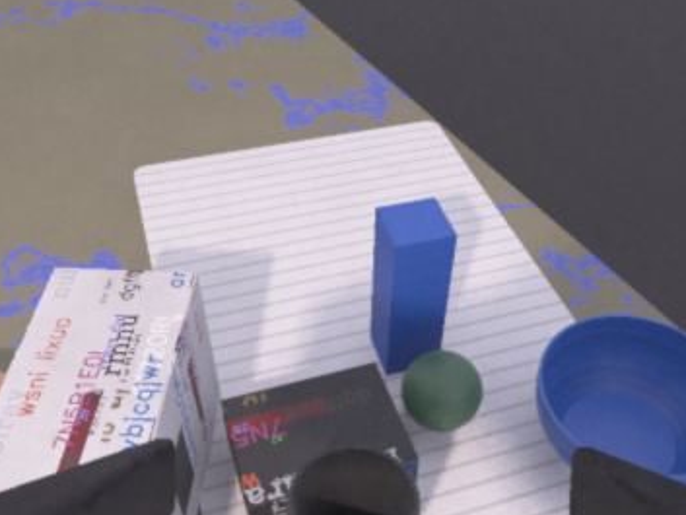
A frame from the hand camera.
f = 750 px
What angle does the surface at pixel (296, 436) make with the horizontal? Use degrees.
0°

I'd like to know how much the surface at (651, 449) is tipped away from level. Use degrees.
0°

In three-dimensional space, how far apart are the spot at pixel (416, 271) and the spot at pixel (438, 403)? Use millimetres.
59 mm

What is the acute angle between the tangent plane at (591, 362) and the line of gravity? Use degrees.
31°

